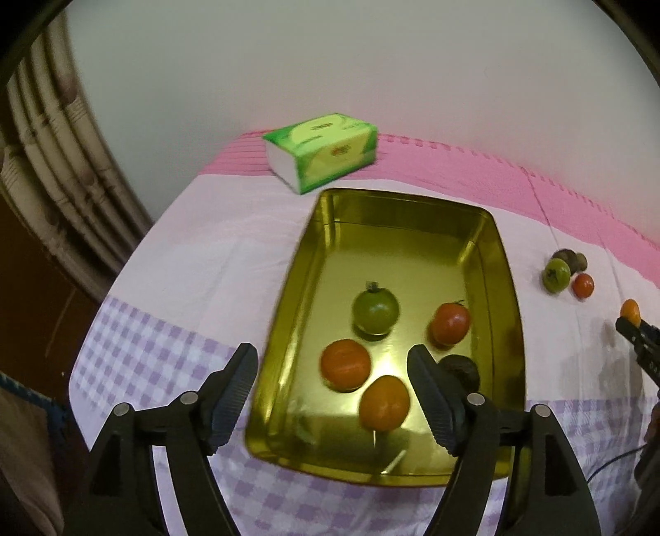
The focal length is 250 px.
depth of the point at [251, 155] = 391 millimetres
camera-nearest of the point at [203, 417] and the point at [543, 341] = the point at [203, 417]
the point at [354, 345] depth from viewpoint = 171 millimetres
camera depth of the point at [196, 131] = 486 millimetres
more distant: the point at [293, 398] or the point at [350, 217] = the point at [350, 217]
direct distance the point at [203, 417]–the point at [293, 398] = 120 millimetres
